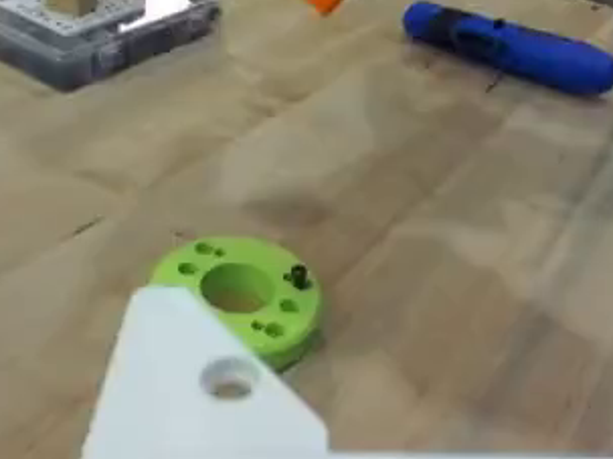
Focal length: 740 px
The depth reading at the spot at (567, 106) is 25.8 inches.
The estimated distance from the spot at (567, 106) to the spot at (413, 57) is 5.8 inches.
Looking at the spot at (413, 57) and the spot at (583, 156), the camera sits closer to the spot at (583, 156).
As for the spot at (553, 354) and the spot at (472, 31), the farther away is the spot at (472, 31).
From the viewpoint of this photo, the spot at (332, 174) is 20.1 inches away.
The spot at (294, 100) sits 23.2 inches from the camera.
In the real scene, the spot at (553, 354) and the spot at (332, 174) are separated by 7.5 inches, point to point.
